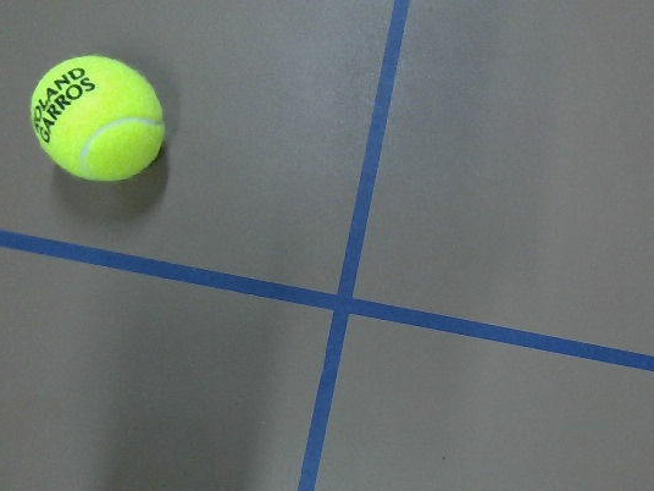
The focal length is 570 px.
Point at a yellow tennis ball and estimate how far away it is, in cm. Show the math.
Pixel: (97, 115)
Opposite edges: (91, 56), (103, 179)
Apparent size = √((103 − 91)² + (179 − 56)²) = 124 px
Real size ≈ 6.5 cm
Depth = focal length × real size ÷ apparent size = 570 × 6.5 ÷ 124 = 29.9 cm
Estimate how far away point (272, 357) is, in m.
0.351
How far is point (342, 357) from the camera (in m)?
0.355
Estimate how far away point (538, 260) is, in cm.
37.3
